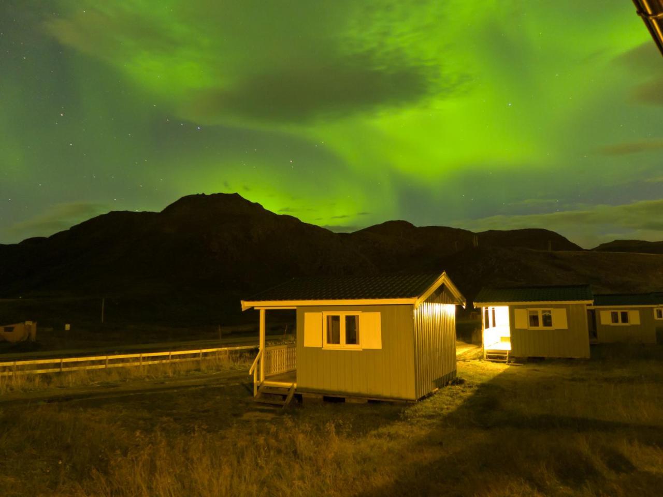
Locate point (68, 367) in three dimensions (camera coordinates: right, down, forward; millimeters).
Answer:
(-13114, 5931, 22641)

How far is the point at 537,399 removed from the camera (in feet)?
45.7

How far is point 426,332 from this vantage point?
51.0ft

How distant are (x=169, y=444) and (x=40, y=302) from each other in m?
62.5

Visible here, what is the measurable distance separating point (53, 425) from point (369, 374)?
8817mm

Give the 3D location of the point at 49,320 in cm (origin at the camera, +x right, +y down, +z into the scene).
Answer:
(-3270, 833, 5272)

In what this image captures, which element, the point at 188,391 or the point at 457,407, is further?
the point at 188,391

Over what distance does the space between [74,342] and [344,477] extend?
37.5 metres

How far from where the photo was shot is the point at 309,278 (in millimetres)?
18828

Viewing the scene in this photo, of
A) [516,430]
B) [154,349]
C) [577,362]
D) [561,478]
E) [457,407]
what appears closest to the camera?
[561,478]

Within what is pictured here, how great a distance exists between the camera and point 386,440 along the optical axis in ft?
33.6

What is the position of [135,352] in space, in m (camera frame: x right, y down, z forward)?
(-13.70, 7.26, 31.70)

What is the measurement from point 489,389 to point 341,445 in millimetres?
9004

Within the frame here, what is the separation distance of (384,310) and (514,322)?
44.2 ft

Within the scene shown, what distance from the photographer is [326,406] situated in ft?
49.0

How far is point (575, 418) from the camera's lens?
1141 cm

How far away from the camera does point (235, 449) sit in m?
9.76

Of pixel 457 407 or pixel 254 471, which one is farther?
pixel 457 407

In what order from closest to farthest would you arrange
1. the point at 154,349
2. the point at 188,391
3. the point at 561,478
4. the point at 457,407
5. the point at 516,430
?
the point at 561,478
the point at 516,430
the point at 457,407
the point at 188,391
the point at 154,349

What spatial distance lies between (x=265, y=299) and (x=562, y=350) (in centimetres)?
1665

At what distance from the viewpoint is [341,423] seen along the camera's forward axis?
12102mm

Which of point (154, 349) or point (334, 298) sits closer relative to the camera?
point (334, 298)

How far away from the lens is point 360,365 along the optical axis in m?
14.9
